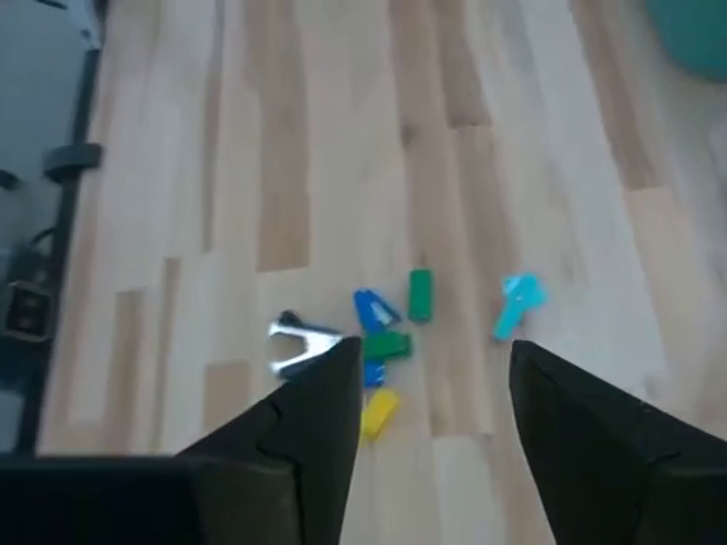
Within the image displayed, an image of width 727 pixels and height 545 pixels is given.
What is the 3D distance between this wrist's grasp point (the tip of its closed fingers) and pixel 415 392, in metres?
0.27

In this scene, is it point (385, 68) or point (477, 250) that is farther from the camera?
point (385, 68)

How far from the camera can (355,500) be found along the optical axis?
0.35 meters

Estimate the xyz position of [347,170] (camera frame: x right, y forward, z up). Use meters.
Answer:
(-0.014, 0.448, 0.092)

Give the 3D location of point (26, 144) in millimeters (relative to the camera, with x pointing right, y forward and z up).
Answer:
(-351, 533, 133)

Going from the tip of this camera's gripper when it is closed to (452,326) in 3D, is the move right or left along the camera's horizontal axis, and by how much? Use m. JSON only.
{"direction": "right", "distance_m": 0.052}

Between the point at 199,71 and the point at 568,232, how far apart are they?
1.333 ft

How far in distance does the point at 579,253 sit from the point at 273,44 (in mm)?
374

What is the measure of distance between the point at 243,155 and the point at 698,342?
16.30 inches

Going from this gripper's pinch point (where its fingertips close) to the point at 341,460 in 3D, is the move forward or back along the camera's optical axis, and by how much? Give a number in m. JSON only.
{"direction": "back", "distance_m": 0.024}

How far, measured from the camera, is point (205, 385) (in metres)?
0.40

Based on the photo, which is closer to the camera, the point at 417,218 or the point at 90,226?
the point at 417,218

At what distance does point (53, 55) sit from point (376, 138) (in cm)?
40.1

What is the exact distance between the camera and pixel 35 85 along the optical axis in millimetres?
564

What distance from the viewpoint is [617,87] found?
423 mm

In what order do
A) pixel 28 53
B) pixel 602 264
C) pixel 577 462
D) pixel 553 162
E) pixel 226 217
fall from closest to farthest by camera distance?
1. pixel 577 462
2. pixel 602 264
3. pixel 553 162
4. pixel 226 217
5. pixel 28 53

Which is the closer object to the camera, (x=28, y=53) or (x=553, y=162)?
(x=553, y=162)

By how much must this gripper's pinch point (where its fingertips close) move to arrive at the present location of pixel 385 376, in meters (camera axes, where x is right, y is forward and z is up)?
(0.000, 0.268, -0.060)

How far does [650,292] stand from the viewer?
1.173ft

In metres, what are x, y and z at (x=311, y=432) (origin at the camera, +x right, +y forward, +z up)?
(-0.007, 0.066, -0.021)

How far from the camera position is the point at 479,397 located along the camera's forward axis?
14.06 inches

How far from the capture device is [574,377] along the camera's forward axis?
0.08 metres

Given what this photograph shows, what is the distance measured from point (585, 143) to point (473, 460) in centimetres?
27.6

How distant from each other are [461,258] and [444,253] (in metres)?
0.01

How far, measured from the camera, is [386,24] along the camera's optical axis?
0.50m

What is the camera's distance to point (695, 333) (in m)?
0.34

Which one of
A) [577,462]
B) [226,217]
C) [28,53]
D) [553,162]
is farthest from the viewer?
[28,53]
